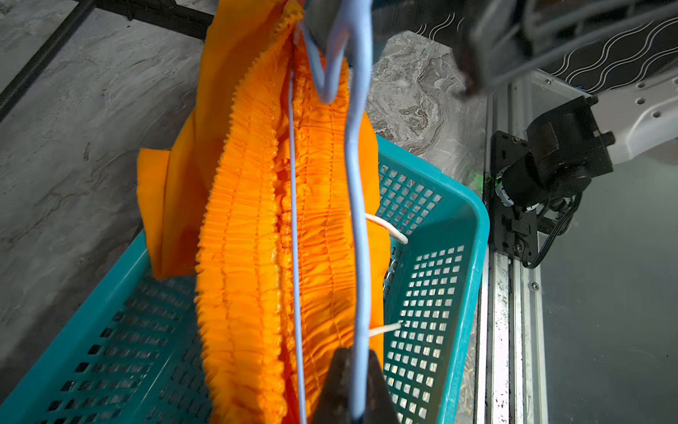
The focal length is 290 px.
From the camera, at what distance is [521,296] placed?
1.219ft

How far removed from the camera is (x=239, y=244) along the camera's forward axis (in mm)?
130

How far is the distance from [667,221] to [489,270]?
390mm

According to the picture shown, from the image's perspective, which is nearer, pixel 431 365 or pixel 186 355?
pixel 431 365

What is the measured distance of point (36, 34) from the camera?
0.383m

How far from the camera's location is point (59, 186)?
0.324m

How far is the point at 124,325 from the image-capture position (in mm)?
222

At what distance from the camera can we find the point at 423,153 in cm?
42.7

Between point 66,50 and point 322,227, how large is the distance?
1.489 feet

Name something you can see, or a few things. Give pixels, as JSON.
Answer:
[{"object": "blue hanger", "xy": [357, 226]}]

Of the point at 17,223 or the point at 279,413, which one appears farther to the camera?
the point at 17,223

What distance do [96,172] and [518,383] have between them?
1.732ft

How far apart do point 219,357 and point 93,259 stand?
0.268m

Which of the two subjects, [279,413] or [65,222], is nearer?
[279,413]

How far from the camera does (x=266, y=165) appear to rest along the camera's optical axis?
0.464 ft

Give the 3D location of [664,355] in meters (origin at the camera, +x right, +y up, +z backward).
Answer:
(0.457, -0.189, -0.375)

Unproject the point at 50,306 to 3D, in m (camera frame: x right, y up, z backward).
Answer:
(-0.261, -0.080, -0.286)

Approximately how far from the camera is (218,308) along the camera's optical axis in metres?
0.122
